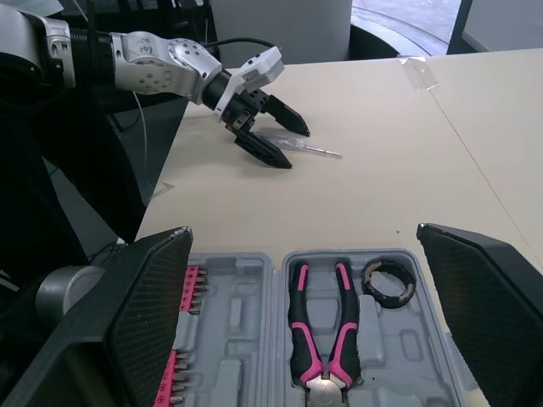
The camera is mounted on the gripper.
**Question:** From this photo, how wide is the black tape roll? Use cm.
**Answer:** 4.5

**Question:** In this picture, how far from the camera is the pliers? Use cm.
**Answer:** 22.8

